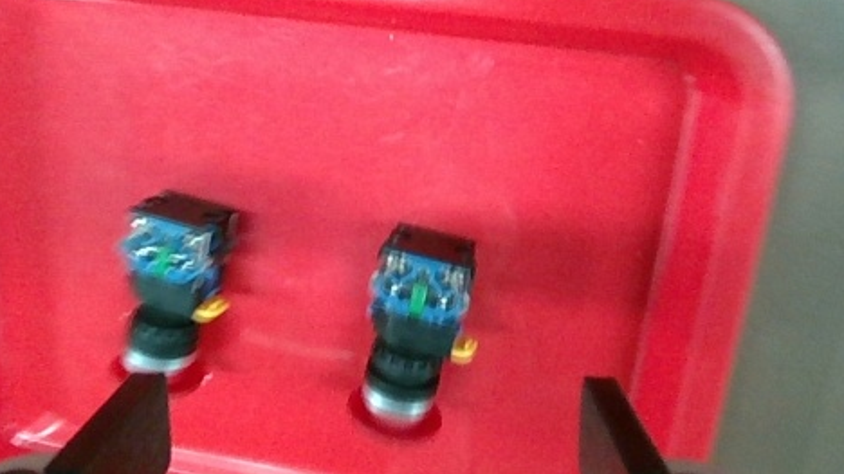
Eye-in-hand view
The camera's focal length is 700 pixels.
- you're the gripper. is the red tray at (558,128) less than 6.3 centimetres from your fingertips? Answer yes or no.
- No.
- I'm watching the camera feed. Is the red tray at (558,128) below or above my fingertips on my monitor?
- Above.
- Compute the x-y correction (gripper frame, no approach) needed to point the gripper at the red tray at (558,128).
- Right: 6.3 centimetres, up: 6.3 centimetres.
